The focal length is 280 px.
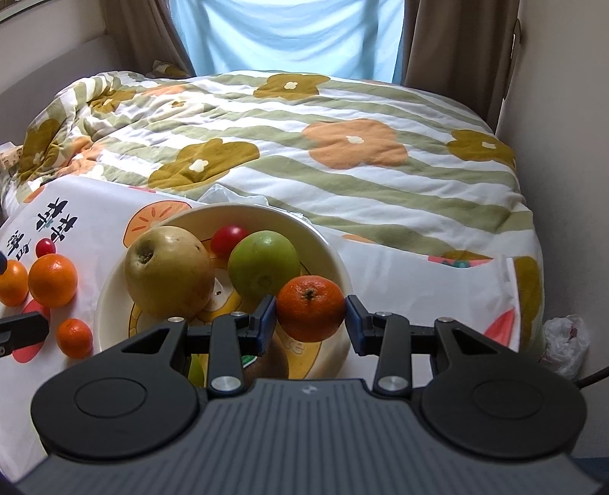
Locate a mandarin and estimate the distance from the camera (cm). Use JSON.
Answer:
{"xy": [311, 308], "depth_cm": 12.5}

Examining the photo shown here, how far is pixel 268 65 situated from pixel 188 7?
0.63 m

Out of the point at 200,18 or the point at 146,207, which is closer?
the point at 146,207

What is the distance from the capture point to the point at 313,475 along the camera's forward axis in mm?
33

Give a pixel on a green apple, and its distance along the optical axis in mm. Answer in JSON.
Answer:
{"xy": [265, 265], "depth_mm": 189}

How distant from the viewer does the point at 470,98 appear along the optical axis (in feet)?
3.39

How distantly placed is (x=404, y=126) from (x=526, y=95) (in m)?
0.57

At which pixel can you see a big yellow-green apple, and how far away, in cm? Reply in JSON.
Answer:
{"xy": [169, 272], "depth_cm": 16.9}

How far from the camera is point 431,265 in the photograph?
24.3cm

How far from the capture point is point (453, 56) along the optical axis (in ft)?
3.06

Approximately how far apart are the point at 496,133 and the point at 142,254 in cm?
135.9

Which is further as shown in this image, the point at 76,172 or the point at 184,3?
the point at 184,3

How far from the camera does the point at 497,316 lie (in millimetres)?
181

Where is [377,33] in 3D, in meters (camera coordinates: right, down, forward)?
(0.336, -0.972, 1.097)

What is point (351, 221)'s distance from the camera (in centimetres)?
52.9

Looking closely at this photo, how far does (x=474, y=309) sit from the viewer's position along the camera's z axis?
0.20m

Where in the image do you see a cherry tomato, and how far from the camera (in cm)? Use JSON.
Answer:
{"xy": [228, 236], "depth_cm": 23.3}

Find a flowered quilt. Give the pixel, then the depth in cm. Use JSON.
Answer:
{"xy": [343, 126], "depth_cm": 76.8}

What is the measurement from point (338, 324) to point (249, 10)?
1.59 m

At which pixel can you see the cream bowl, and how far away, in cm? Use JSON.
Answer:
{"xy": [331, 251], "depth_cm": 21.1}

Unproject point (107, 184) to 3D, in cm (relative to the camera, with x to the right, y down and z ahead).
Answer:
(-30.0, -7.4, 34.4)

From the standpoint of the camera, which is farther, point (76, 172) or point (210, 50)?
point (210, 50)

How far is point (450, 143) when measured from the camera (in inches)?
28.59
